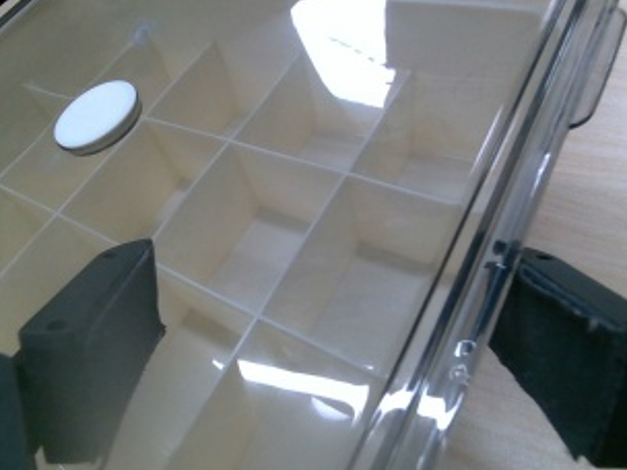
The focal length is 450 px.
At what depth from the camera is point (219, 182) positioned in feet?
0.633

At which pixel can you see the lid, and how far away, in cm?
[256,198], 21.9 cm

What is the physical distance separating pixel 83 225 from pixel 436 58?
17.0 cm

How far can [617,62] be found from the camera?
0.237 meters

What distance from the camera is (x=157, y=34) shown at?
25.9cm

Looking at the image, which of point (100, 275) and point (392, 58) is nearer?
point (100, 275)

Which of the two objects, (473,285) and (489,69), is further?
(489,69)

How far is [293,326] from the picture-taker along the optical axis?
0.568 ft

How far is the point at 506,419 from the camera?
159mm

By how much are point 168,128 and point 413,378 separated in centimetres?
16.9

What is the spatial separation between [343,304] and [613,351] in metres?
0.128

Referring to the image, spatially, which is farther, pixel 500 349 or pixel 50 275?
pixel 50 275

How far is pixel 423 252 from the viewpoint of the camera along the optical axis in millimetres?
187

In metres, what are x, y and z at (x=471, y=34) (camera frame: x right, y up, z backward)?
(0.058, 0.074, -0.170)

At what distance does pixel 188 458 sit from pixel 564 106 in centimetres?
14.7

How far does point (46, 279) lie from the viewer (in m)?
0.193

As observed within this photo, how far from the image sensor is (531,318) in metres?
0.083

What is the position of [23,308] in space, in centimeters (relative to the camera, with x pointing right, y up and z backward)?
(-12.8, -3.2, -18.7)
